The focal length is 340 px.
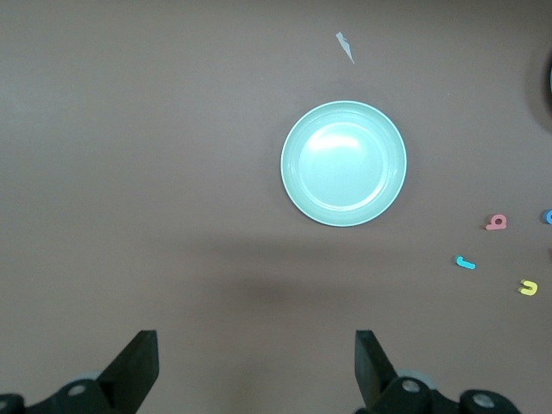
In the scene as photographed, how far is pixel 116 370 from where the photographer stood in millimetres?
116

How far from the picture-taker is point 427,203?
55.3 cm

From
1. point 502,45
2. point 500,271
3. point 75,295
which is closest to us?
point 502,45

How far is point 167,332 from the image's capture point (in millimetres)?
599

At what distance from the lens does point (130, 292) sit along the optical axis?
59.3cm

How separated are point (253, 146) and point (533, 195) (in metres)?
0.47

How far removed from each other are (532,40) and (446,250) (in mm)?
352

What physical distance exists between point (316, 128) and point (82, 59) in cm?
40.4

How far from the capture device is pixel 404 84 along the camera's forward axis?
532mm

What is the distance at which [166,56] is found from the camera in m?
0.54

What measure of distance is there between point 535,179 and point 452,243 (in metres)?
0.17

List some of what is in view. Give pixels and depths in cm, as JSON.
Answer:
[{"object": "green plate", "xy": [342, 163], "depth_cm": 54.3}]

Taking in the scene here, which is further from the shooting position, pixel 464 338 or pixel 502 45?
pixel 464 338

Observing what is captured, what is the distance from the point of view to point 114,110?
55.8 centimetres

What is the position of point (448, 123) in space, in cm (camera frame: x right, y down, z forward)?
(27.4, -14.1, 53.6)

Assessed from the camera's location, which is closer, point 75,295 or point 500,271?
point 500,271

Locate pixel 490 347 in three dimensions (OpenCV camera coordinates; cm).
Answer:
(36.8, 23.7, 57.5)

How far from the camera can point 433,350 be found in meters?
0.58
